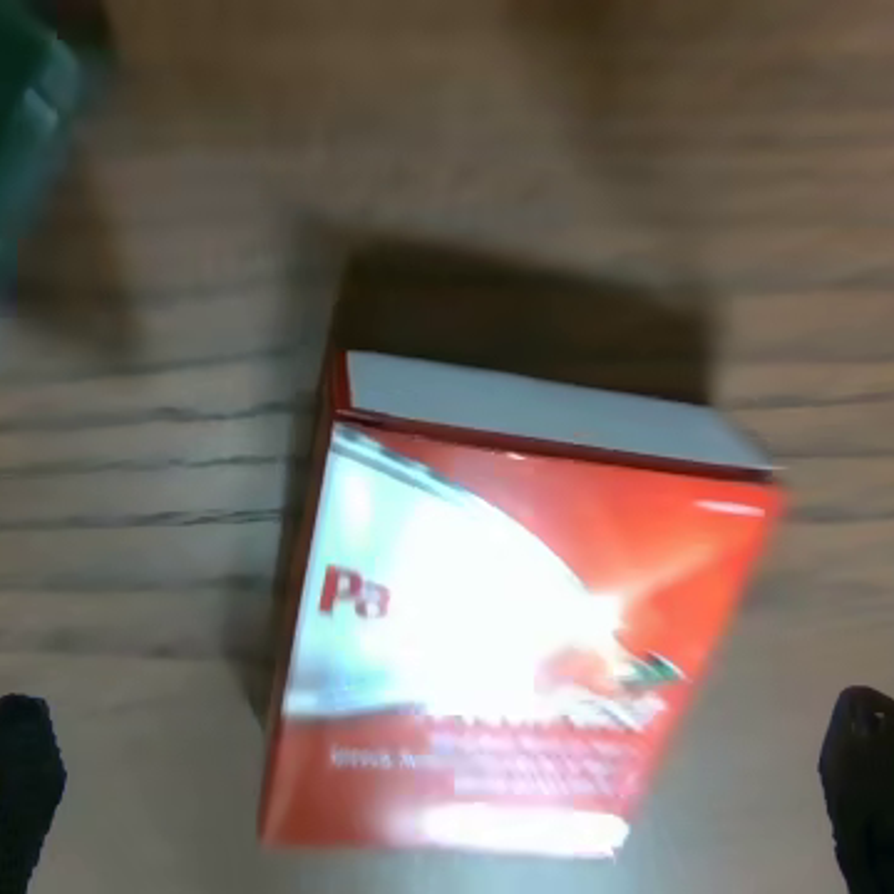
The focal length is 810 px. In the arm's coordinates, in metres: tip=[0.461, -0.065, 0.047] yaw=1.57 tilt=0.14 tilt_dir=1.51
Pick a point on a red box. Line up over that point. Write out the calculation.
Red box: at (502, 624)
Where the gripper would land: (388, 584)
Offset right in the image ≈ 0.019 m
Offset up in the image ≈ -0.009 m
Image right, in the arm's axes = (cos(yaw), sin(yaw)) = (cos(1.57), sin(1.57)) = (0.001, 1.000)
Image up, in the arm's axes = (-sin(yaw), cos(yaw)) = (-1.000, 0.001)
Move = offset right × image right + offset up × image up = 0.019 × (0.001, 1.000) + (-0.009) × (-1.000, 0.001) = (0.009, 0.019) m
Goal = tip + move = (0.461, -0.065) + (0.009, 0.019) = (0.470, -0.046) m
Length of the move = √(0.009² + 0.019²) = 0.021 m
Already lined up (within 0.02 m)? 0.021 ≥ 0.02, so no
